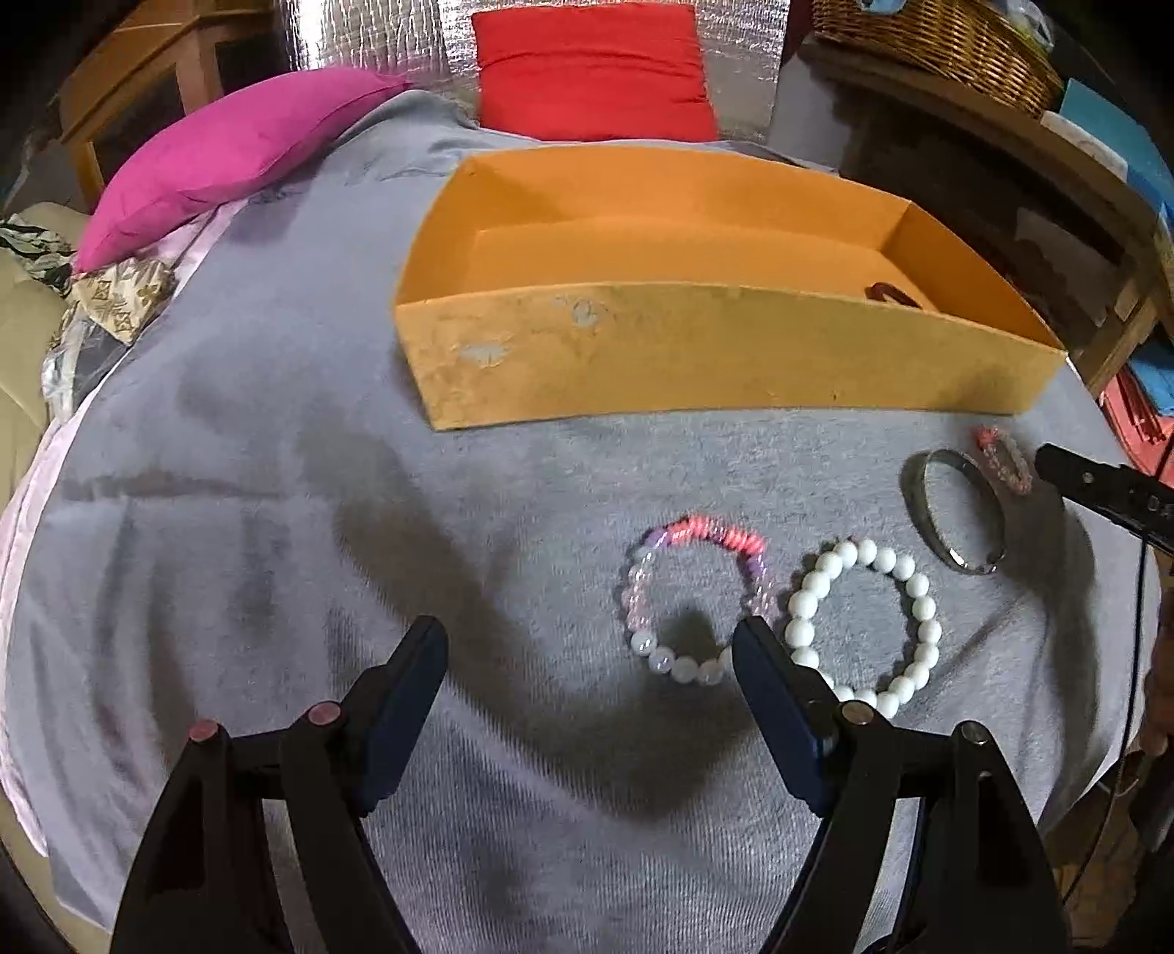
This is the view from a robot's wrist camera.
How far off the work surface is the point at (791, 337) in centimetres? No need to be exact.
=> 4 cm.
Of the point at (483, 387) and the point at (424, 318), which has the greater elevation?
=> The point at (424, 318).
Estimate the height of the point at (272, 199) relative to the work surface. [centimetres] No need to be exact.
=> 4 cm.
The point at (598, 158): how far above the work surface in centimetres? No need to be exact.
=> 5 cm.
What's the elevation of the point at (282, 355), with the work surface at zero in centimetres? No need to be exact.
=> 0 cm.
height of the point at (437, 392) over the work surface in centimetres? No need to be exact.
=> 2 cm.
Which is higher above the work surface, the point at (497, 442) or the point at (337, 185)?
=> The point at (337, 185).
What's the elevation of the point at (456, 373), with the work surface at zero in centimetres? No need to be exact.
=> 3 cm.
